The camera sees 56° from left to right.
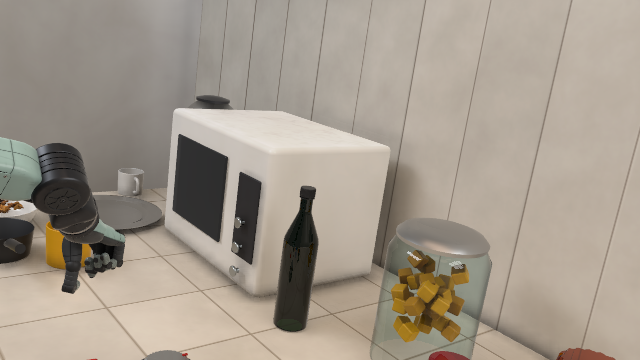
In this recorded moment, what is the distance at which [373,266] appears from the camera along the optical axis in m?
1.705

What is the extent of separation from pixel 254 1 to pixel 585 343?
1.546m

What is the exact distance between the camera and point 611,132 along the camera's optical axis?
1.198 meters

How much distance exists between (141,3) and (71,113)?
532mm

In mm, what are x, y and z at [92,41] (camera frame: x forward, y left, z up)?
(2400, 905, 551)

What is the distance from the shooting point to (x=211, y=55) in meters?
2.415

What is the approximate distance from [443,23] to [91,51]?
4.994 ft

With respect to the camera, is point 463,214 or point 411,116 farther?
point 411,116

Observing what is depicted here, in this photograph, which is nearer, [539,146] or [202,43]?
[539,146]

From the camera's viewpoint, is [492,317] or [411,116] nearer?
[492,317]

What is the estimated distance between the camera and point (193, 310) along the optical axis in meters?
1.310

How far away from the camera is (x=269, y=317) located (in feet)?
4.352

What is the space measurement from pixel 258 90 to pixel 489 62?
0.977 meters

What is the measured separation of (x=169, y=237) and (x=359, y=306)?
1.970ft

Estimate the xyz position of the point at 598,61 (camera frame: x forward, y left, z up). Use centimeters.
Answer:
(121.1, -55.9, 23.8)

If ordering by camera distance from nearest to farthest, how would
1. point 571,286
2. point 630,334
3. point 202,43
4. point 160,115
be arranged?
point 630,334, point 571,286, point 202,43, point 160,115

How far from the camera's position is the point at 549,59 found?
1.292m

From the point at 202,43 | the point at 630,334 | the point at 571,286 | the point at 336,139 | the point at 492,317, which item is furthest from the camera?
the point at 202,43

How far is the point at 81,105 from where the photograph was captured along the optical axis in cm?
244.1

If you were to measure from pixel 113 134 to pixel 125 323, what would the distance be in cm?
150.3

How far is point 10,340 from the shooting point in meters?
1.104

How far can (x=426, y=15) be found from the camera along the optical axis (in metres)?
1.549

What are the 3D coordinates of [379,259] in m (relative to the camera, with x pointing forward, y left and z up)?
(1.726, -0.170, -0.227)
